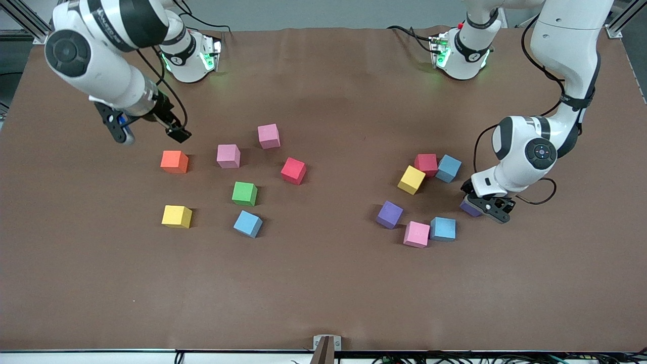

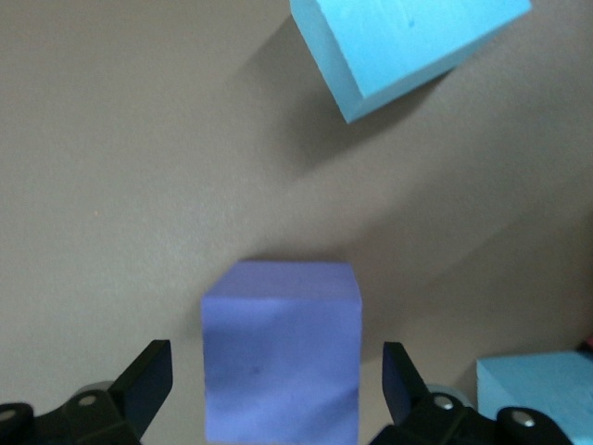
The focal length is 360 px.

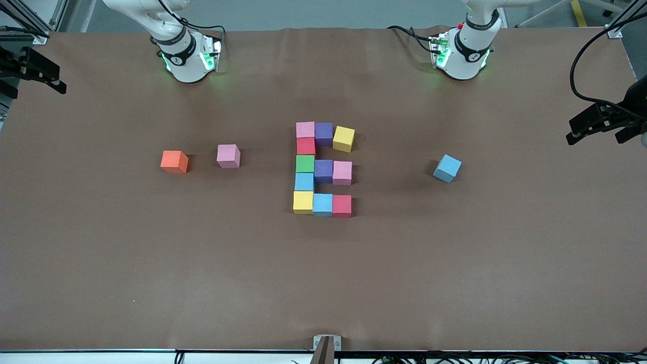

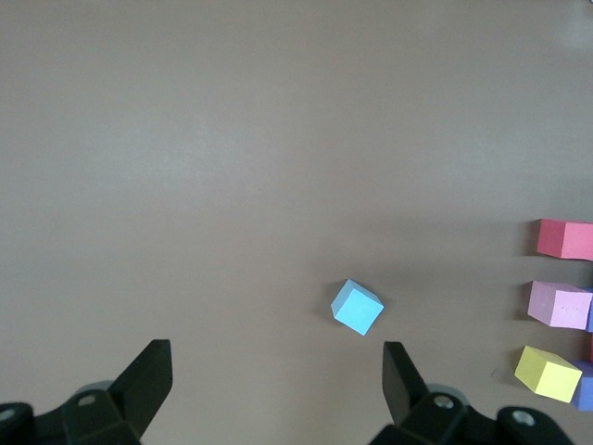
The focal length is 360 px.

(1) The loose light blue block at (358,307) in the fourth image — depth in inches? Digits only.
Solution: 23.1
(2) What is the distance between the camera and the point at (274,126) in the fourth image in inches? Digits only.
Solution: 24.3
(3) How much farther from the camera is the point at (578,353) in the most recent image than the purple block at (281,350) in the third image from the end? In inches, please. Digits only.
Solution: 20.8
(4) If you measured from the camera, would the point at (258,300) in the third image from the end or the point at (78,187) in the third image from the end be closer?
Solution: point at (258,300) in the third image from the end
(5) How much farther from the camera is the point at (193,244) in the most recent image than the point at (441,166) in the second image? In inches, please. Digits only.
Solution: 18.2
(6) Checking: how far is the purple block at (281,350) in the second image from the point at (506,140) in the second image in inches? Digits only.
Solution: 5.8
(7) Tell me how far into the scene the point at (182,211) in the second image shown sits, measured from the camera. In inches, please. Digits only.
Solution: 7.4
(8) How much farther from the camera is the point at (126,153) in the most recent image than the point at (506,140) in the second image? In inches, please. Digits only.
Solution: 17.6
